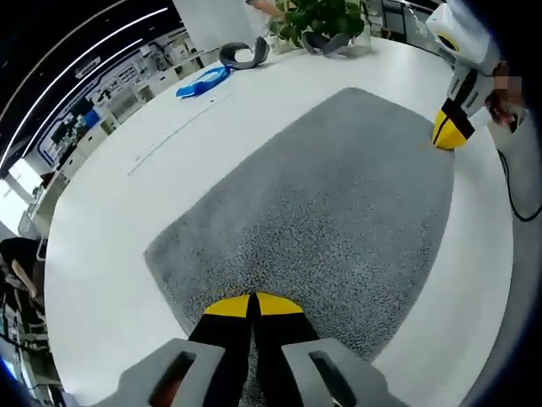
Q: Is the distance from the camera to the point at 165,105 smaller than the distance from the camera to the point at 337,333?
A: no
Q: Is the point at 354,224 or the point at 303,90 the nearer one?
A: the point at 354,224
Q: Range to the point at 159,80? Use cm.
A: 176.9 cm
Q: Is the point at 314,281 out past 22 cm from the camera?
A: no
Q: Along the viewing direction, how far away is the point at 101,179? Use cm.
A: 32.4 cm
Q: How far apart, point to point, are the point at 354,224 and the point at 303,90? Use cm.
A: 28.3 cm
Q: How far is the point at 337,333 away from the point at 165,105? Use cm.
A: 68.2 cm
